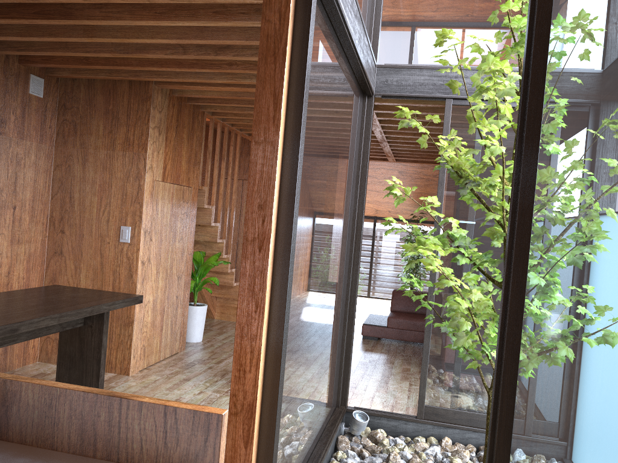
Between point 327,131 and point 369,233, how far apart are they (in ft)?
25.0

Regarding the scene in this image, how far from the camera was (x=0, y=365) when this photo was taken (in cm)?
398

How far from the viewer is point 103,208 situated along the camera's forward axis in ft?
13.9

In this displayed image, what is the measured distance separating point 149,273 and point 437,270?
280 centimetres

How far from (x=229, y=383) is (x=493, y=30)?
10.7ft

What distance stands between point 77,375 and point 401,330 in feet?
12.1

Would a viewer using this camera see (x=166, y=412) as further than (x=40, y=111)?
No

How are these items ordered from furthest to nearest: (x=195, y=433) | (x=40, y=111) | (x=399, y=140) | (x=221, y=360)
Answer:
1. (x=399, y=140)
2. (x=221, y=360)
3. (x=40, y=111)
4. (x=195, y=433)

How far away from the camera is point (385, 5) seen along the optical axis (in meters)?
3.84

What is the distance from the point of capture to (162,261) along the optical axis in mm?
4565

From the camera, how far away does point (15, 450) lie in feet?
3.60

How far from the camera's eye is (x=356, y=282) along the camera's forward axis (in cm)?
386

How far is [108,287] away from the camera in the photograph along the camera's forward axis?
424cm

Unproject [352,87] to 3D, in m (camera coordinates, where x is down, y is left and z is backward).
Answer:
(-0.91, -0.22, -3.31)

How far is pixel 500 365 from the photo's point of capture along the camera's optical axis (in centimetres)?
173

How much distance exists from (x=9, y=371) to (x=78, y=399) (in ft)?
11.7

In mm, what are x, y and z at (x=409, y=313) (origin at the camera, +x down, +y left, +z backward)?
(976, -1138, -6638)

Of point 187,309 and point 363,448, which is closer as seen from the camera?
point 363,448

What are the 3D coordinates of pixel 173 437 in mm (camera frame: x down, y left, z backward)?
(402, 285, -1059)

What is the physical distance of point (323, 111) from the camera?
8.27 ft

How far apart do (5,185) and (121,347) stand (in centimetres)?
148

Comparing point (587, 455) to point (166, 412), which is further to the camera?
point (587, 455)

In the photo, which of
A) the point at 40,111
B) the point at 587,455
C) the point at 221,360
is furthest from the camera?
the point at 221,360
